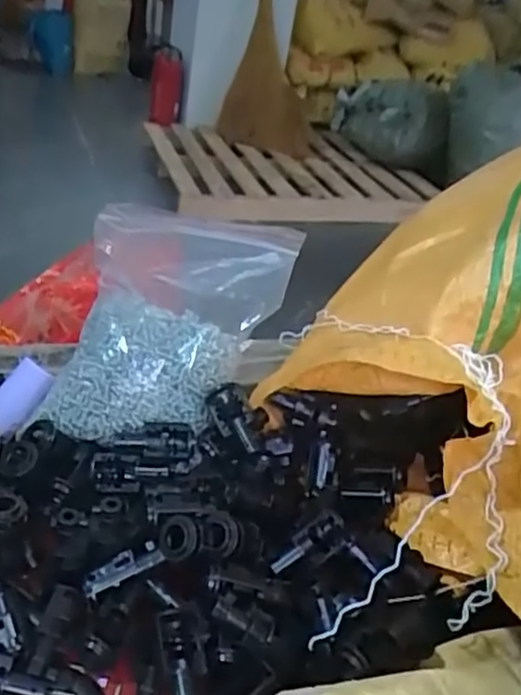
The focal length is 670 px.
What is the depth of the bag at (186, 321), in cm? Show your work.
Edge pixels: (170, 212), (100, 439)
Real size ~ 17.5 cm
Size in pixels = sqrt((170 - 100)**2 + (439 - 212)**2) = 238 px
Distance = focal length * real size / size in pixels = 670 * 17.5 / 238 = 49.3 cm
